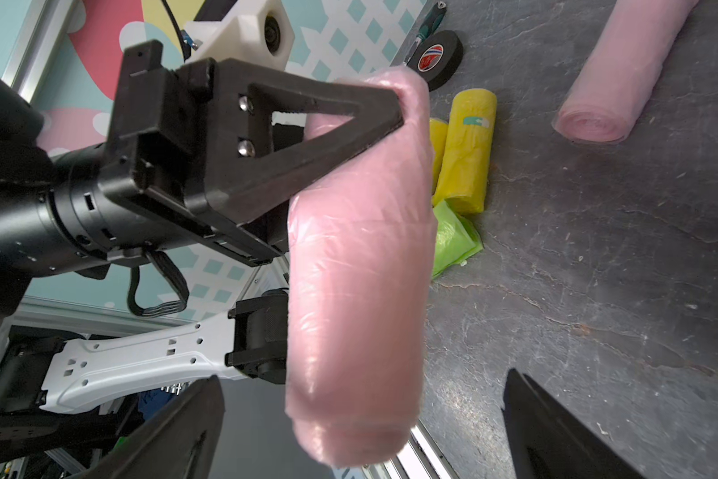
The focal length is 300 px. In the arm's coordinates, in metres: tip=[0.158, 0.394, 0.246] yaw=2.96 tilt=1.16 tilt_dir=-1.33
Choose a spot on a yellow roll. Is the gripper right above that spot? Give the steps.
Yellow roll: at (461, 186)
Spot straight below the gripper: (360, 402)
Gap right in the picture ≈ -0.021 m (as if seen from straight overhead; perspective puts the point's pixel right of the landing spot)
Gap up in the picture ≈ 0.196 m
Picture right, in the arm's axes = (cos(yaw), sin(yaw)) = (cos(2.96), sin(2.96)) = (-0.984, 0.181)
Picture up, in the arm's axes = (-sin(yaw), cos(yaw)) = (-0.181, -0.984)
Move = gap right × picture right + gap up × picture up = -0.021 × (-0.984, 0.181) + 0.196 × (-0.181, -0.984) = (-0.015, -0.197) m
New position = tip + move = (0.158, 0.394) + (-0.015, -0.197) = (0.143, 0.197) m
Length of the move = √((-0.015)² + (-0.197)²) = 0.198 m
Lined up (within 0.02 m)? 0.198 ≥ 0.02, so no
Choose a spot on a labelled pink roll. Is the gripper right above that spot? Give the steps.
Labelled pink roll: at (611, 90)
Spot straight below the gripper: (360, 402)
Gap right in the picture ≈ 0.117 m
Gap up in the picture ≈ 0.218 m
Picture right, in the arm's axes = (cos(yaw), sin(yaw)) = (cos(2.96), sin(2.96)) = (-0.984, 0.181)
Picture up, in the arm's axes = (-sin(yaw), cos(yaw)) = (-0.181, -0.984)
Move = gap right × picture right + gap up × picture up = 0.117 × (-0.984, 0.181) + 0.218 × (-0.181, -0.984) = (-0.155, -0.193) m
New position = tip + move = (0.158, 0.394) + (-0.155, -0.193) = (0.003, 0.201) m
Length of the move = √((-0.155)² + (-0.193)²) = 0.248 m
Lined up (within 0.02 m)? 0.248 ≥ 0.02, so no
